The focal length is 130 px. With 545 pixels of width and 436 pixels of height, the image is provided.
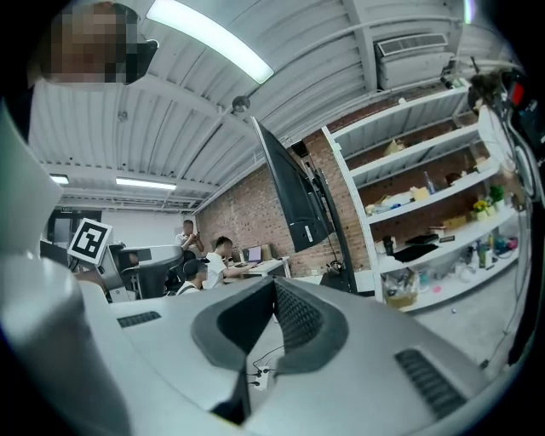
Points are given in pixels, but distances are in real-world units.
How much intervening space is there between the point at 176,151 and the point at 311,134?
2.349 m

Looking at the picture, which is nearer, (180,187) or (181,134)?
(181,134)

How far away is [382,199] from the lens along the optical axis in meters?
1.064

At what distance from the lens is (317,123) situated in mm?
1649

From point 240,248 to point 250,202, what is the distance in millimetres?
1052

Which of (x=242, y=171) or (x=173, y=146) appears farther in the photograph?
(x=242, y=171)

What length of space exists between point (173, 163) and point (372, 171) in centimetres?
319.3

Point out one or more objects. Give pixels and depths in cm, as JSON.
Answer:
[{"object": "dark screen", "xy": [294, 192], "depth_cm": 56.6}]

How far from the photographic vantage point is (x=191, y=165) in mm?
2390

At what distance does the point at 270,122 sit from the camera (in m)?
1.873

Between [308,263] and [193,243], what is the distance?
6.647 feet

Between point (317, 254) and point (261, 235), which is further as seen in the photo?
point (261, 235)

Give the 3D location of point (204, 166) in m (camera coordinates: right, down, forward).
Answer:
(-1.523, -1.102, 2.552)

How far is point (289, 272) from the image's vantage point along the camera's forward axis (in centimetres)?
204.3

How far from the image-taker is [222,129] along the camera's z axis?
178.8cm

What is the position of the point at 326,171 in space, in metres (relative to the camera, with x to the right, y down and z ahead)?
(0.767, -0.643, 1.723)

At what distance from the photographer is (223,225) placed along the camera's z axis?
10.427 ft

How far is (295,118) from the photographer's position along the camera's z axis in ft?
6.179
